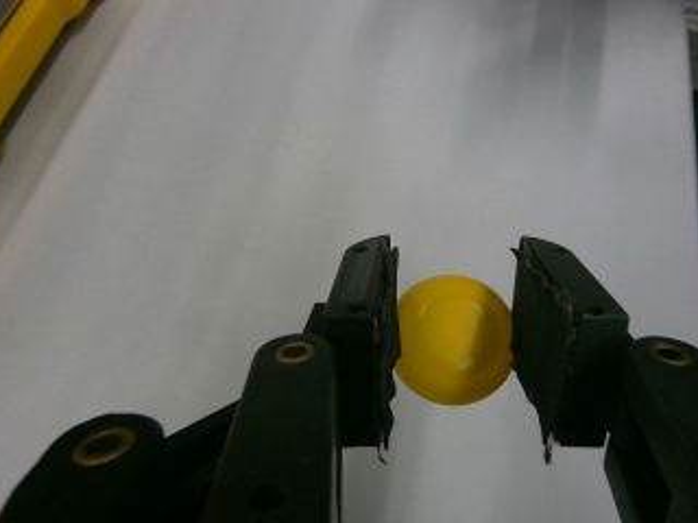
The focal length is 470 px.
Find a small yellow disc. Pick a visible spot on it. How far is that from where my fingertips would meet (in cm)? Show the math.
Where the fingertips would meet: pixel (453, 289), depth ≈ 11.2 cm
Small yellow disc: pixel (456, 321), depth ≈ 8.9 cm
Ahead = object depth − fingertip depth = 8.9 − 11.2 = -2.3 cm
Right of the fingertips ≈ -0.2 cm
Down from the fingertips ≈ 0.5 cm
Total distance = √(ahead² + right² + down²) = √((-2.3)² + (-0.2)² + 0.5²) = 2.4 cm
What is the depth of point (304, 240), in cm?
21.5
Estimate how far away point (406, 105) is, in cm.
24.6
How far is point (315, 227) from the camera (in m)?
0.217
